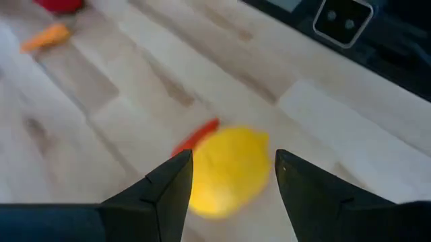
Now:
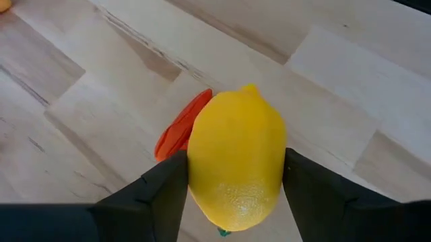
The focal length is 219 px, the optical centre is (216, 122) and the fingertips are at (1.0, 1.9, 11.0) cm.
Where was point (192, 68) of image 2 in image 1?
[204, 98]
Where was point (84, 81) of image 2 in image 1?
[119, 99]
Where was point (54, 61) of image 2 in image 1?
[97, 81]
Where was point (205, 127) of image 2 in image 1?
[211, 151]
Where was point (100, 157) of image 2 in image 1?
[126, 159]
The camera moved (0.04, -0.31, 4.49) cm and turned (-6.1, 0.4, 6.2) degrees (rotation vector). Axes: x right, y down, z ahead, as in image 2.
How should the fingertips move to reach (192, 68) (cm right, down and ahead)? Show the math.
Same point in image 1: (204, 98)
Lens distortion: small
With the camera's turn undone = (204, 98) rotated by (6.1, -0.4, -6.2) degrees = (198, 76)
Shift in y = 76 - 68 = 8 px, too small to triangulate
Depth by eye ≈ 15.5 cm
Right of the camera = (x - centre x) · depth / focal length = (192 - 216) · 15.5 / 219 = -1.7 cm
Down from the camera = (y - centre y) · depth / focal length = (68 - 122) · 15.5 / 219 = -3.8 cm
From the fingertips = (right, down, depth) - fingertips = (-1.7, -3.8, 15.5) - (1.0, 1.9, 11.0) = (-2.7, -5.7, 4.5) cm
Is that point where the fingertips would close? no
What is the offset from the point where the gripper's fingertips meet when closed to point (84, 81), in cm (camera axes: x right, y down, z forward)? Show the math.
Same point in image 1: (119, 99)
Lens distortion: small
With the camera's turn undone = (119, 99) rotated by (6.1, -0.4, -6.2) degrees = (113, 86)
Shift in x = 113 - 84 = 29 px
Pixels from centre = 113 - 216 = -103 px
Depth = (focal length · move right - pixels from centre · move ahead) / shift = (219 · 0.04 - (-103) · 4.49) / 29 = (8.76 - (-462.47)) / 29 = 471.23 / 29 = 16.2 cm
Right of the camera ≈ -9.9 cm
Down from the camera ≈ -3.1 cm
From the fingertips = (right, down, depth) - fingertips = (-9.9, -3.1, 16.2) - (1.0, 1.9, 11.0) = (-10.9, -5.0, 5.2) cm
Is that point where the fingertips would close? no
